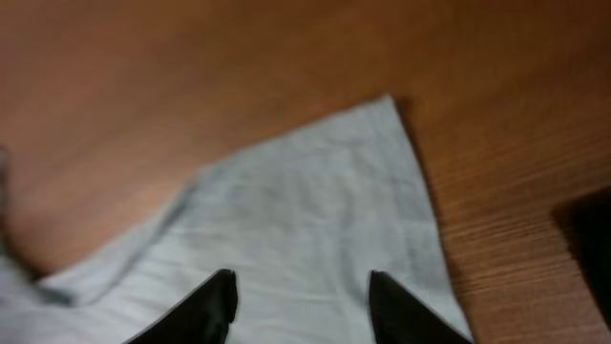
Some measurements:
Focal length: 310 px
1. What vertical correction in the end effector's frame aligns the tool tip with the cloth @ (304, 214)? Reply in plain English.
You'd move 37 mm down.
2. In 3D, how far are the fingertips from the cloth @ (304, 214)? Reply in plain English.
The fingertips are 105 mm from the cloth.
